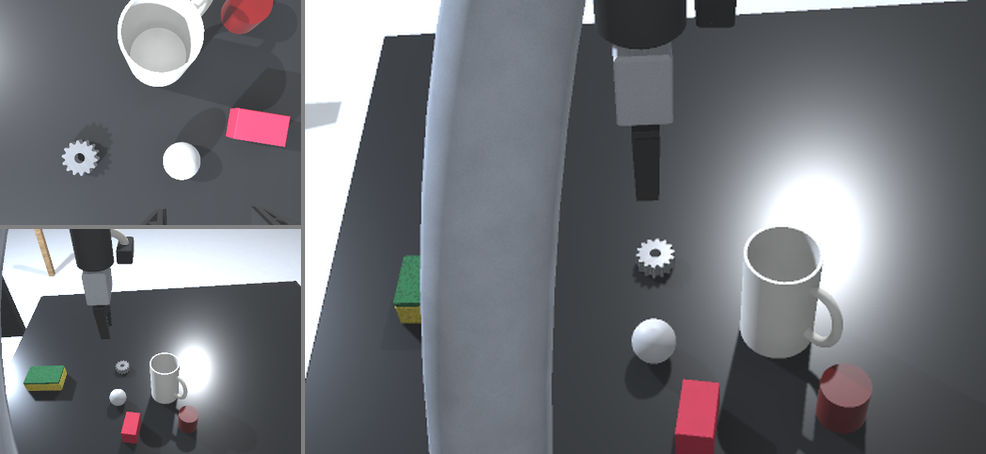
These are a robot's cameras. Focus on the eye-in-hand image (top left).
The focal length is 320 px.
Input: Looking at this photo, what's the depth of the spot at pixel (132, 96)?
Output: Approx. 381 millimetres.
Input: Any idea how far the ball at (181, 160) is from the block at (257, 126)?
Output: Approx. 91 millimetres.
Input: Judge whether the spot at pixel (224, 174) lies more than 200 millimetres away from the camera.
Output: Yes.
